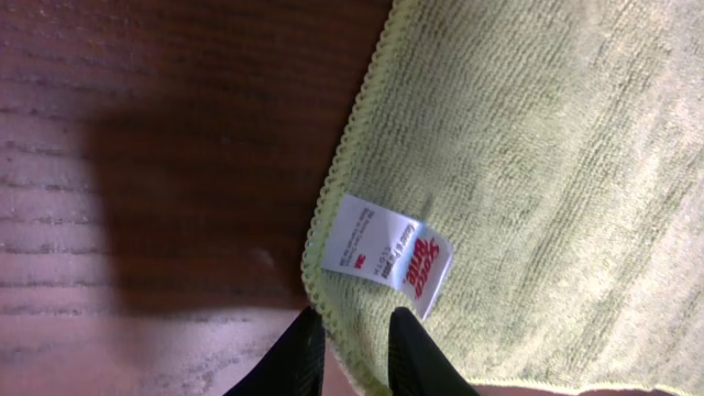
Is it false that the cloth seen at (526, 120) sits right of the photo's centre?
No

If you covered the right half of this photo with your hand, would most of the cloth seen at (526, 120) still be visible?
No

